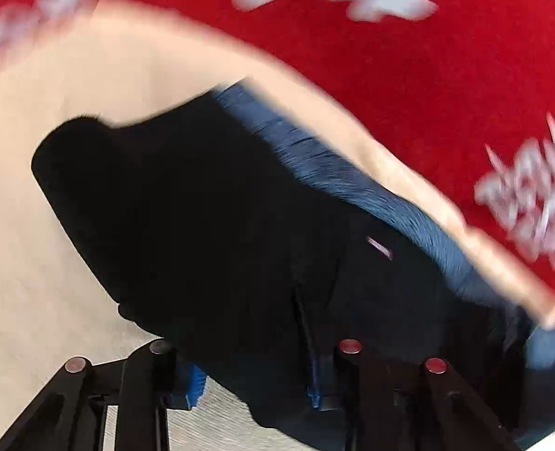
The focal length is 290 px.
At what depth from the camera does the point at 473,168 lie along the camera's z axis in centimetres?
27.9

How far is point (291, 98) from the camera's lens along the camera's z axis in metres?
0.272

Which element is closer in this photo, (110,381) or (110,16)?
(110,381)

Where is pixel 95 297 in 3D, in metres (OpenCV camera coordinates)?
(-0.097, 0.040, 0.130)

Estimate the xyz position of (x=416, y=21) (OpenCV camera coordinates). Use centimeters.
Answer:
(14.1, -19.6, 20.3)

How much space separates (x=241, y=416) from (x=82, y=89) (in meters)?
0.268

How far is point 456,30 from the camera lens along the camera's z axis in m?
0.193

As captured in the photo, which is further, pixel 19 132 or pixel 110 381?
pixel 19 132

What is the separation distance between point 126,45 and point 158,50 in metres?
0.039

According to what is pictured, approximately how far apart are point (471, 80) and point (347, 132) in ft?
0.503

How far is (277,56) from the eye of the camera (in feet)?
0.923

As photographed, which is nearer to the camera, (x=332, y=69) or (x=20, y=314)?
(x=20, y=314)

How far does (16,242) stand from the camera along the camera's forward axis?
11.8cm

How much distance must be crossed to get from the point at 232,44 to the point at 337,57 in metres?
0.122

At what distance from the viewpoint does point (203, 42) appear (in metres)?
0.270

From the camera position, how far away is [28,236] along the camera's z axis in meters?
0.123

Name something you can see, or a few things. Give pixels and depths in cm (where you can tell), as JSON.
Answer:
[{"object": "blue ribbed waistband", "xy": [347, 175], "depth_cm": 20.2}, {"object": "pants", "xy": [235, 226]}, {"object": "red printed cloth", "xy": [416, 78], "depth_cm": 24.5}]

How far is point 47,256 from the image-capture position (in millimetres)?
125
